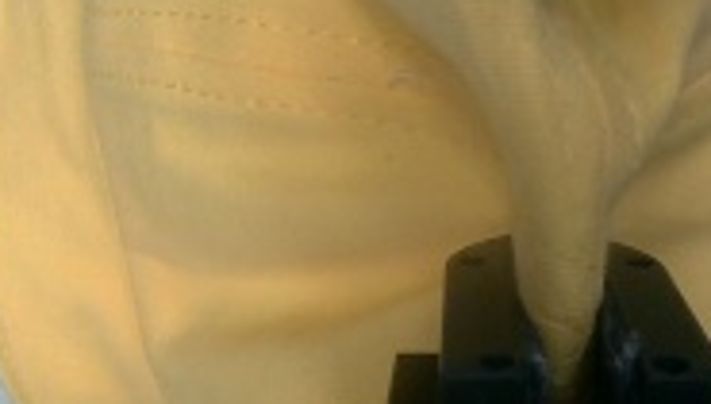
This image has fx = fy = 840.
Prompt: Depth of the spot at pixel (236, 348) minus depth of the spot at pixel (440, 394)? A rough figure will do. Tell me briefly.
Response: Around 3 in deeper.

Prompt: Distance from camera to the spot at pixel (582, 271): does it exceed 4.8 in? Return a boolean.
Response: False

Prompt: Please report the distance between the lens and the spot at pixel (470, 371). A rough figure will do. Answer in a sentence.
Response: Its depth is about 3 in.

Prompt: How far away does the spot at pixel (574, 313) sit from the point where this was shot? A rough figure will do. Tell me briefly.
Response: Approximately 3 in.

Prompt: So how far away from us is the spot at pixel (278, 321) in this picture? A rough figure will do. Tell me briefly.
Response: Depth: 6 in.

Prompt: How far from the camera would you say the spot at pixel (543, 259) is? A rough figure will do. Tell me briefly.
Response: Around 3 in.

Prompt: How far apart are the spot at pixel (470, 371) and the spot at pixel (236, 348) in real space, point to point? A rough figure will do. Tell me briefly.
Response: Around 3 in, point to point.

